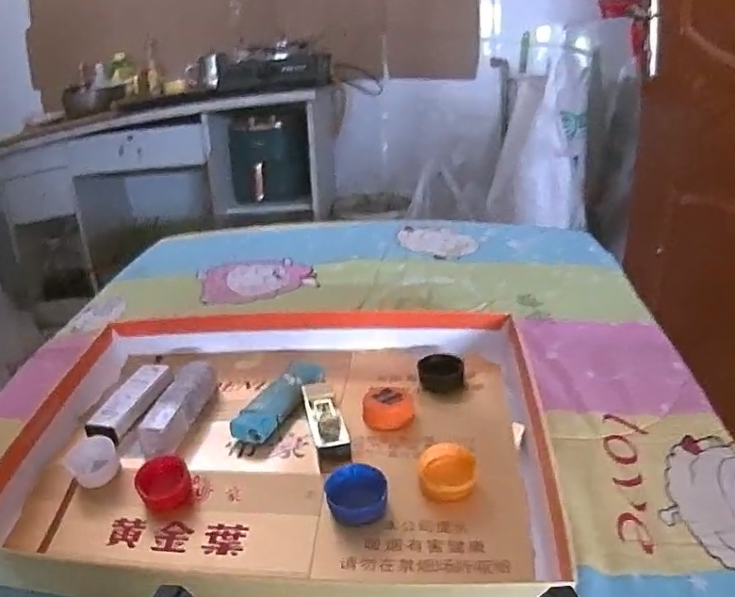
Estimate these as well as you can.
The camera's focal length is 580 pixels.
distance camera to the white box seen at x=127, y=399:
35cm
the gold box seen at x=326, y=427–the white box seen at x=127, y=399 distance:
14cm
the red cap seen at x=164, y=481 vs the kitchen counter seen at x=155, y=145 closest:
The red cap
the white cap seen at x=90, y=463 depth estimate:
29cm
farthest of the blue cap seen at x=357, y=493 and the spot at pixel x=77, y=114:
The spot at pixel x=77, y=114
